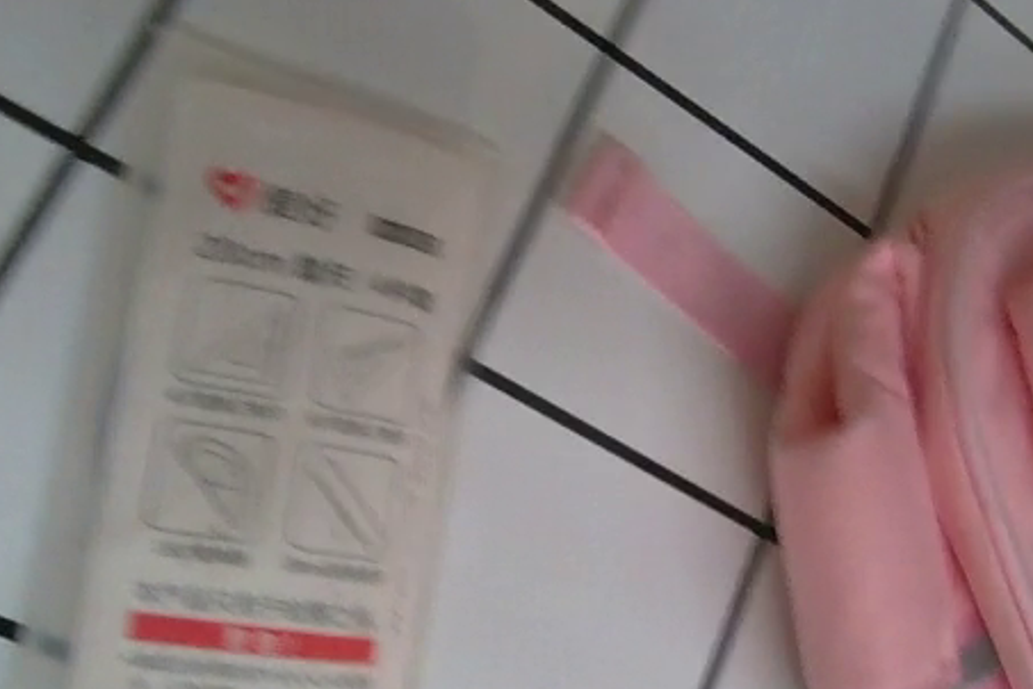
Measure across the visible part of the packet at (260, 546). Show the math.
Real size ≈ 7.3 cm
Edge pixels: (98, 523), (419, 570)
Apparent size = √((419 - 98)² + (570 - 523)²) = 324 px
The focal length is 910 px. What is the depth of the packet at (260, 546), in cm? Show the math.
Distance from the camera = focal length · real size / apparent size = 910 · 7.3 / 324 = 20.5 cm
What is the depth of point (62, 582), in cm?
19.2
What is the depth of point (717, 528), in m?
0.250
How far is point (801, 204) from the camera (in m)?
0.268
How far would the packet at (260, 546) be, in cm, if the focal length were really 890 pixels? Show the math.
Distance from the camera = focal length · real size / apparent size = 890 · 7.3 / 324 = 20.1 cm
